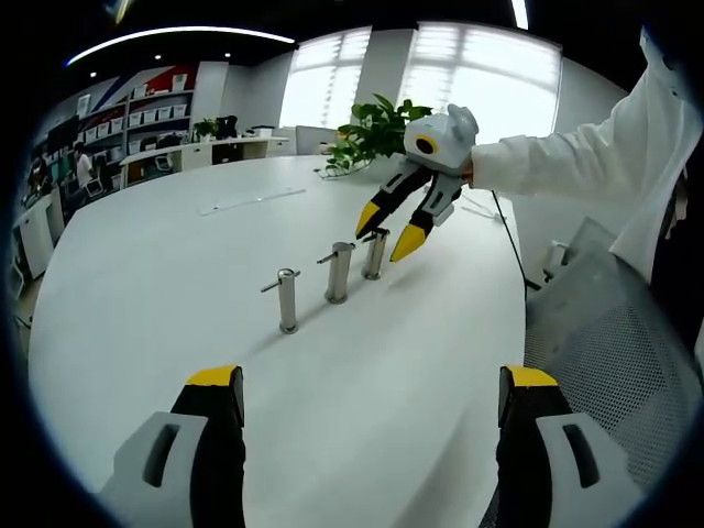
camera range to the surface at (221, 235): 32.2cm
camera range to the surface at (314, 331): 21.2cm
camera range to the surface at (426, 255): 39.3cm
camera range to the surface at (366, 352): 20.4cm
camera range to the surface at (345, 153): 78.4cm
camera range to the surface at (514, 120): 164.1cm
